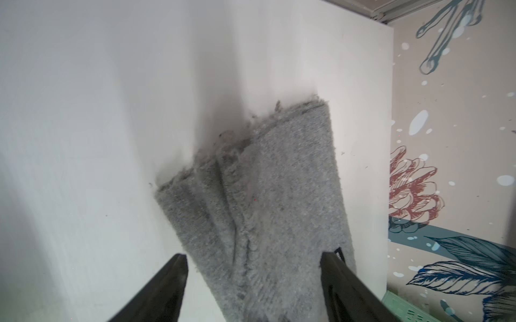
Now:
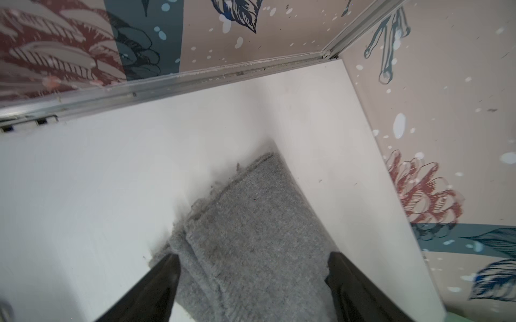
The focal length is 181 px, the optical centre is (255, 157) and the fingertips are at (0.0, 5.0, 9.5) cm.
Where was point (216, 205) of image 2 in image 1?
[260, 142]
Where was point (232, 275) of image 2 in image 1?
[263, 232]
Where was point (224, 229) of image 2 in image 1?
[263, 174]
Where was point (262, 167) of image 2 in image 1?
[313, 115]
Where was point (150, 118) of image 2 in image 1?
out of view
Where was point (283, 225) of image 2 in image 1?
[316, 189]
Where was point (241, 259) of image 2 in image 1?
[272, 215]
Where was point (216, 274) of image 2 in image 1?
[250, 228]
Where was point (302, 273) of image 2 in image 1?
[317, 242]
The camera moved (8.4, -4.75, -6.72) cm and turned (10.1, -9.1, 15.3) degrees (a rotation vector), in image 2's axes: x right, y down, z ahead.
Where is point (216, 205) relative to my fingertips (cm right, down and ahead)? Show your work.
In image 1: (260, 142)
Lens distortion: small
With the camera's turn undone = (260, 142) rotated by (-10.1, 9.1, -15.3) degrees = (289, 169)
Disparity in x = 289 - 216 = 73 px
Pixels from centre = 289 - 255 = 34 px
Depth = (focal length * move right - pixels from centre * move ahead) / disparity = (181 * 8.4 - 34 * (-6.72)) / 73 = (1520.4 - (-228.48)) / 73 = 1748.88 / 73 = 24.0 cm
Right of the camera: about -5.0 cm
Down from the camera: about 6.0 cm
Offset = (right, down, depth) - fingertips = (-5.0, 6.0, 24.0) - (0.0, 5.0, 9.5) = (-5.0, 1.0, 14.5) cm
Is that point where the fingertips would close? no
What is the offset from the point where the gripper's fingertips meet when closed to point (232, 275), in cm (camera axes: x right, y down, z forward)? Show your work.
In image 1: (263, 232)
Lens distortion: small
With the camera's turn undone = (263, 232) rotated by (-10.1, 9.1, -15.3) degrees = (321, 266)
Disparity in x = 321 - 232 = 89 px
Pixels from centre = 321 - 255 = 66 px
Depth = (focal length * move right - pixels from centre * move ahead) / disparity = (181 * 8.4 - 66 * (-6.72)) / 89 = (1520.4 - (-443.52)) / 89 = 1963.92 / 89 = 22.1 cm
Right of the camera: about -2.7 cm
Down from the camera: about 13.6 cm
Offset = (right, down, depth) - fingertips = (-2.7, 13.6, 22.1) - (0.0, 5.0, 9.5) = (-2.7, 8.6, 12.6) cm
Is that point where the fingertips would close? no
